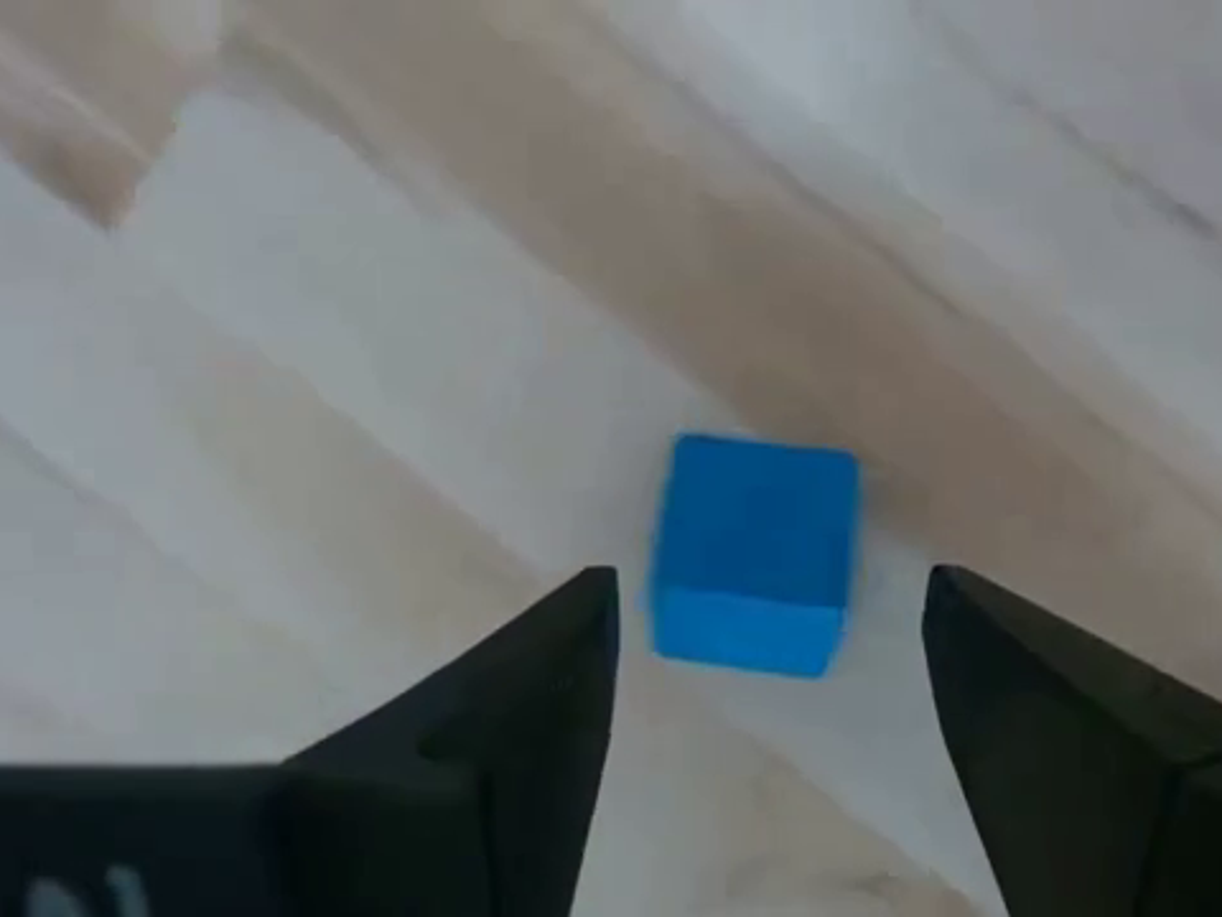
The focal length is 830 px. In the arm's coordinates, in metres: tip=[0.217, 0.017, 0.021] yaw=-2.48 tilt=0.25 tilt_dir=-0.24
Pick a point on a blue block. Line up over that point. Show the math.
Blue block: at (762, 497)
Going straight down, the gripper lands at: (783, 566)
Offset right in the image ~ -0.004 m
Offset up in the image ~ 0.009 m
Image right, in the arm's axes = (cos(yaw), sin(yaw)) = (cos(-2.48), sin(-2.48)) = (-0.789, -0.614)
Image up, in the arm's axes = (-sin(yaw), cos(yaw)) = (0.614, -0.789)
Move = offset right * image right + offset up * image up = -0.004 * (-0.789, -0.614) + 0.009 * (0.614, -0.789) = (0.009, -0.005) m
New position = tip + move = (0.217, 0.017) + (0.009, -0.005) = (0.226, 0.012) m
Distance to move = sqrt(0.009**2 + (-0.005)**2) = 0.010 m
Lined up already (within 0.02 m)? 0.010 < 0.02, so yes
